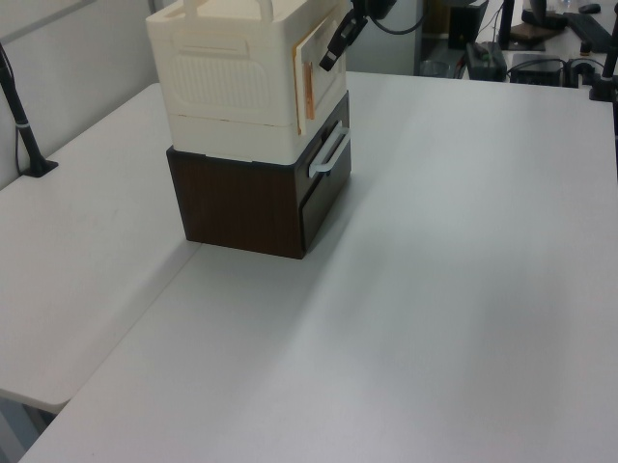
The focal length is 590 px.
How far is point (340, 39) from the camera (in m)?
0.948
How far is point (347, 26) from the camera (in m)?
0.946
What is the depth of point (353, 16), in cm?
94.3
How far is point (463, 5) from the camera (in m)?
0.811
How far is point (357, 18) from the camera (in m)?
0.942
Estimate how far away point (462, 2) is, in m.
0.806
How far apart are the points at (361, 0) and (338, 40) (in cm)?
6.9
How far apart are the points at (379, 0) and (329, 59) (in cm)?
14.0
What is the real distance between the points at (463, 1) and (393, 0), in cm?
15.5
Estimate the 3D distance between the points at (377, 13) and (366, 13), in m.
0.017
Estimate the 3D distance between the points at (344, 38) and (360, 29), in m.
0.045
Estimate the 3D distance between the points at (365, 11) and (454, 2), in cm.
16.9
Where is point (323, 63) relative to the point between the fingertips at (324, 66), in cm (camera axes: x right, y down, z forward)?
-0.4, -0.1, -1.6
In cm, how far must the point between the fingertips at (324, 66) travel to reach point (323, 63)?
1.7
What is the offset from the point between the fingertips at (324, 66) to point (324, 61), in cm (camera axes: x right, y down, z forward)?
-0.1, -0.3, -2.0
